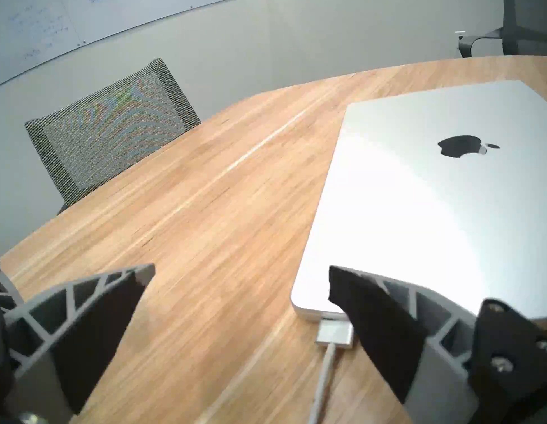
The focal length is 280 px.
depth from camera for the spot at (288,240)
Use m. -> 0.214 metres.
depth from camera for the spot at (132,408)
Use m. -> 0.135 metres.
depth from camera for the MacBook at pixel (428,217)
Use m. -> 0.167 metres.
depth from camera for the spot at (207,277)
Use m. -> 0.206 metres.
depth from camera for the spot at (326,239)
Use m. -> 0.179 metres.
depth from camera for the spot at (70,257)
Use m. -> 0.299 metres.
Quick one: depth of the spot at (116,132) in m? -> 0.711 metres.
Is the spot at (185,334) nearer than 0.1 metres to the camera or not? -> No.
